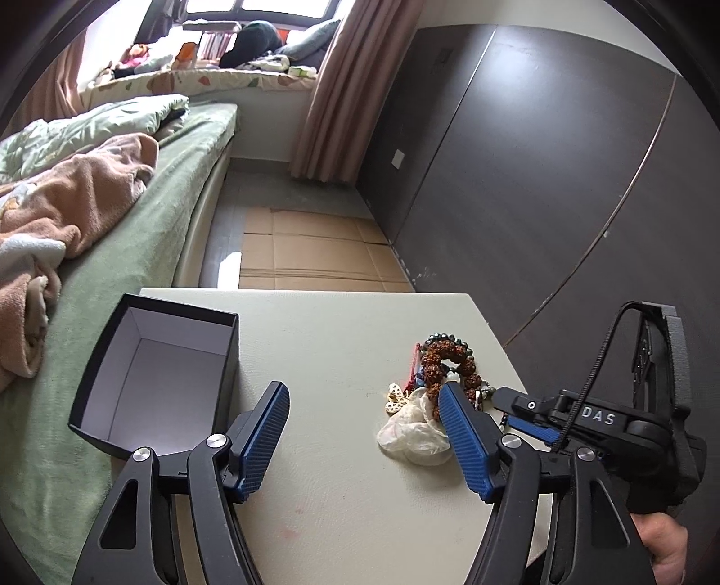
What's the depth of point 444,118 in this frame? 89.4 centimeters
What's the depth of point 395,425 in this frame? 22.2 centimeters
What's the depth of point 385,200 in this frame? 134.7 centimeters
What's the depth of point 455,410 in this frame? 8.9 centimeters
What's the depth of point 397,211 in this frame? 125.2 centimeters
